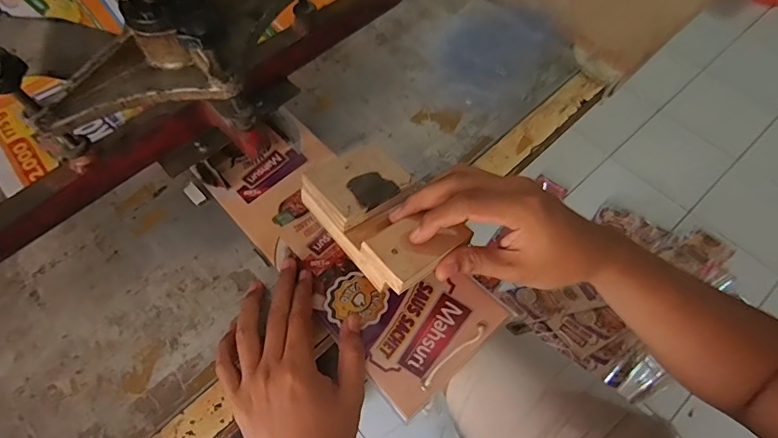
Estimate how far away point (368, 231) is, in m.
0.344
